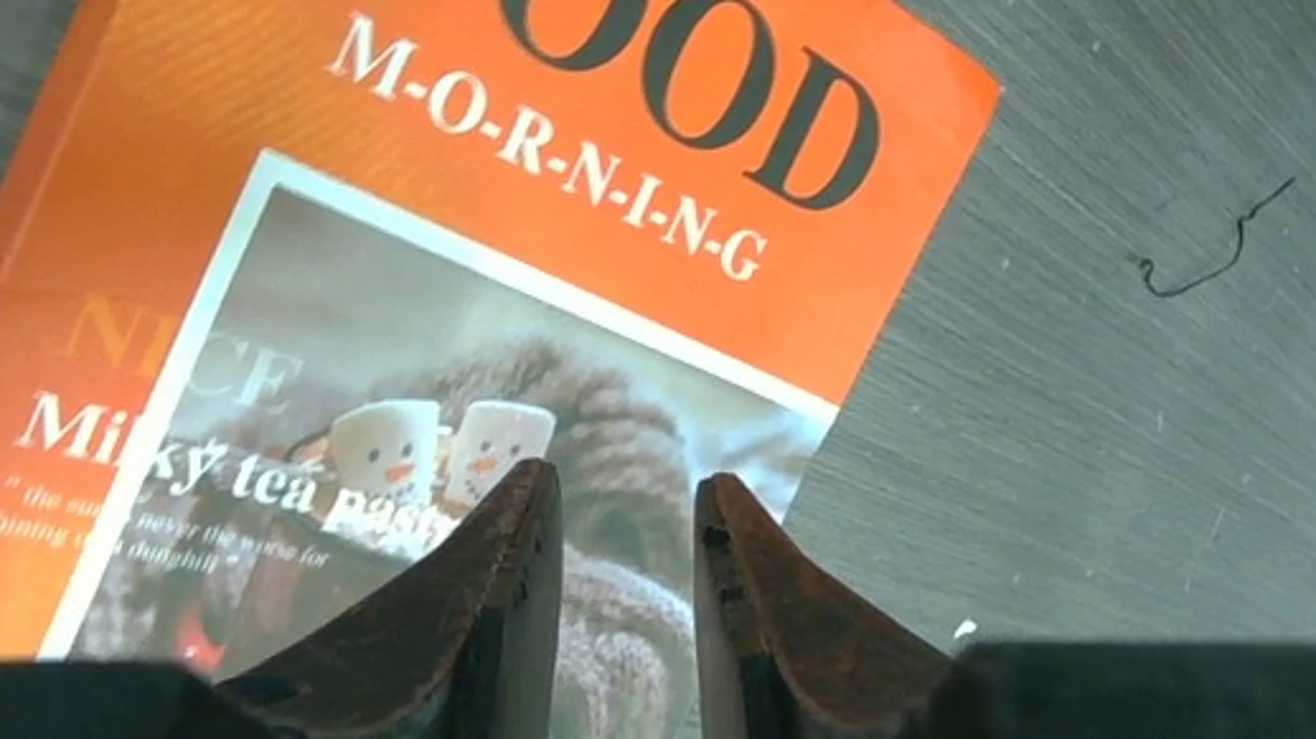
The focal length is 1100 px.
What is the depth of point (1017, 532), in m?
0.38
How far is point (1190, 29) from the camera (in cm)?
35.3
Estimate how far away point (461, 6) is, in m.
0.19
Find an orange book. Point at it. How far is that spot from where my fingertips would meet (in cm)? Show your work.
Where the fingertips would meet: pixel (621, 489), depth ≈ 14.9 cm
Orange book: pixel (501, 140), depth ≈ 20.2 cm
Ahead = object depth - fingertip depth = 20.2 - 14.9 = 5.3 cm
Right of the fingertips ≈ -2.3 cm
Down from the fingertips ≈ -5.8 cm
Total distance = sqrt(ahead^2 + right^2 + down^2) = sqrt(5.3^2 + (-2.3)^2 + (-5.8)^2) = 8.2 cm
